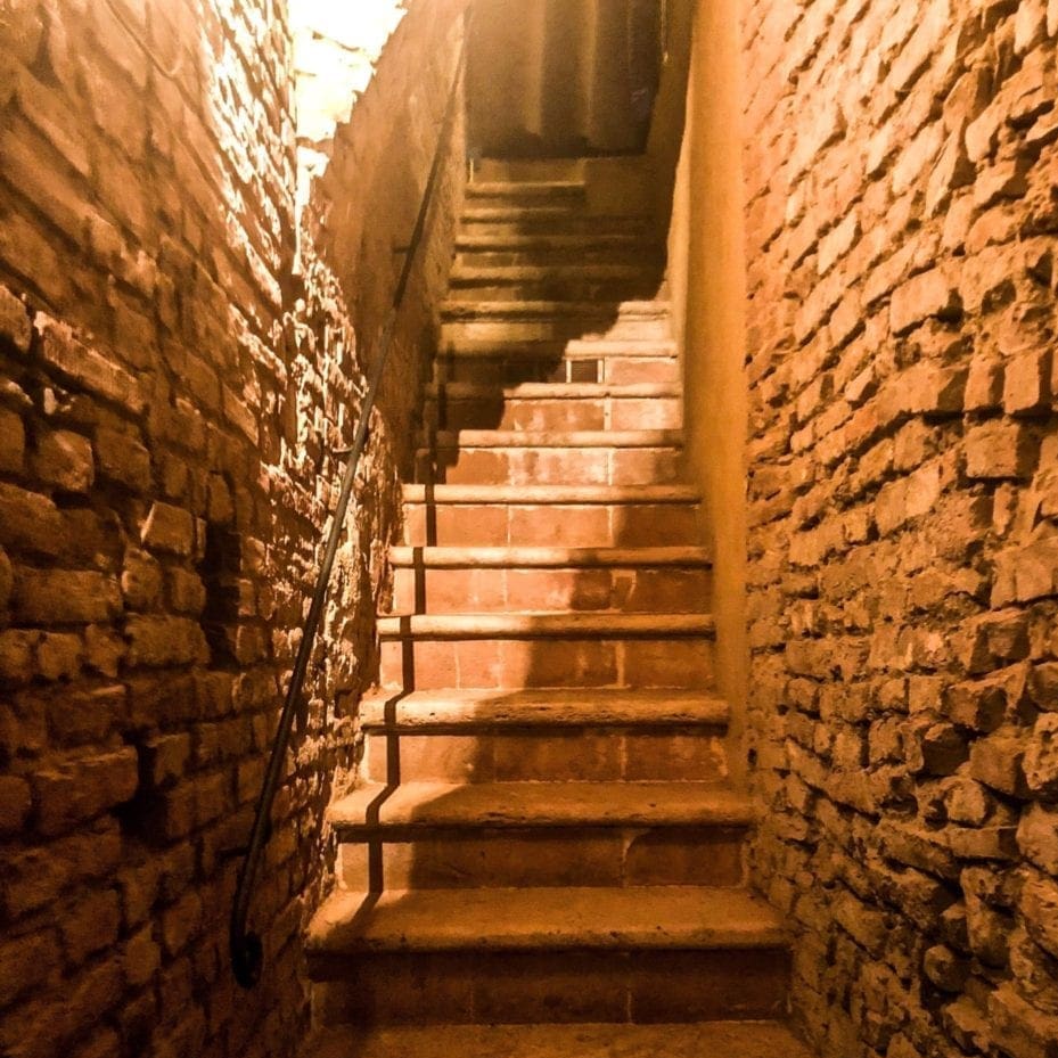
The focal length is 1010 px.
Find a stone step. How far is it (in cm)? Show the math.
Location: (544, 957)
Edge pixels: (310, 957), (786, 957)
Size in the image = 786 - 310 = 476 px
True size ~ 90.6 cm
Distance from the camera = focal length * true size / size in the image = 1010 * 90.6 / 476 = 192.2 cm
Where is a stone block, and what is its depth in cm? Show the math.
Location: (88, 366)
Edge pixels: (34, 322), (144, 408)
Size in the image = sqrt((144 - 34)**2 + (408 - 322)**2) = 140 px
True size ~ 16.9 cm
Distance from the camera = focal length * true size / size in the image = 1010 * 16.9 / 140 = 121.9 cm
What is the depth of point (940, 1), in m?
1.440
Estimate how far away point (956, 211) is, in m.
1.406
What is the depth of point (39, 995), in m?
1.158
